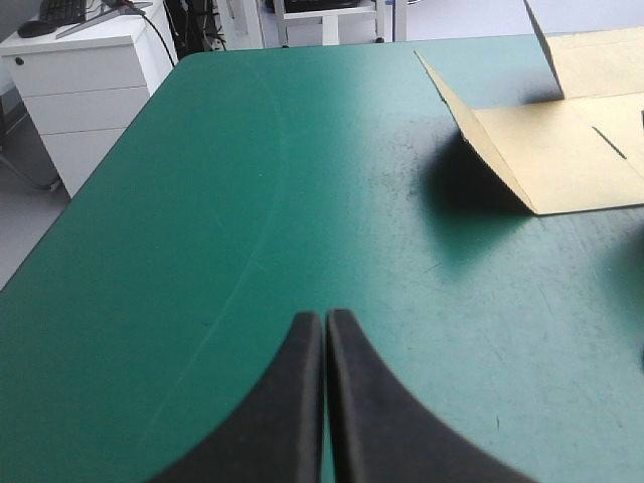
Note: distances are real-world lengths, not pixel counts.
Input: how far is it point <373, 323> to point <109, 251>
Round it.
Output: 0.23 m
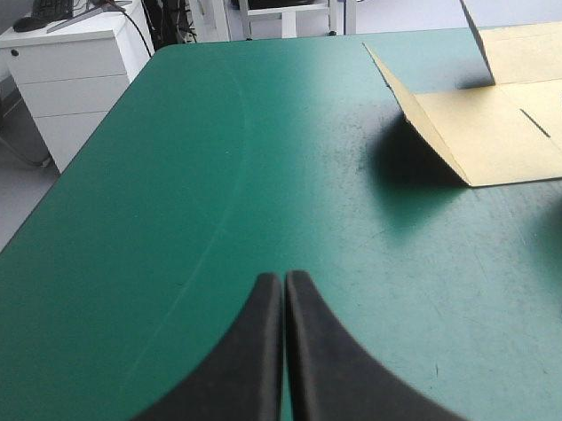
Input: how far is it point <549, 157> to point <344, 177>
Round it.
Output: 0.20 m
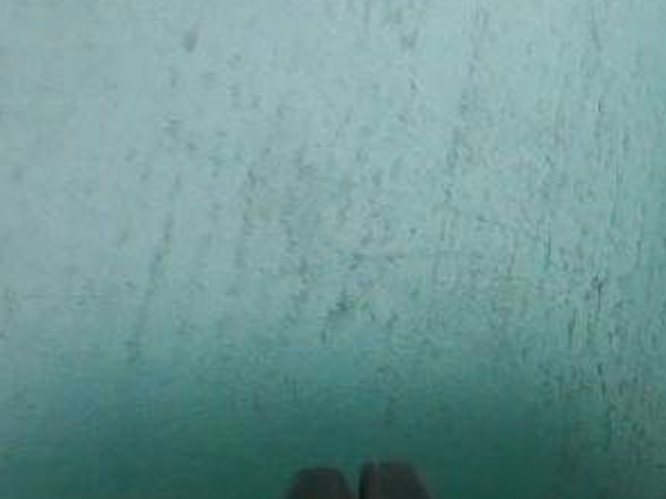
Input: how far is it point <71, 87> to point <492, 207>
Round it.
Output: 0.14 m
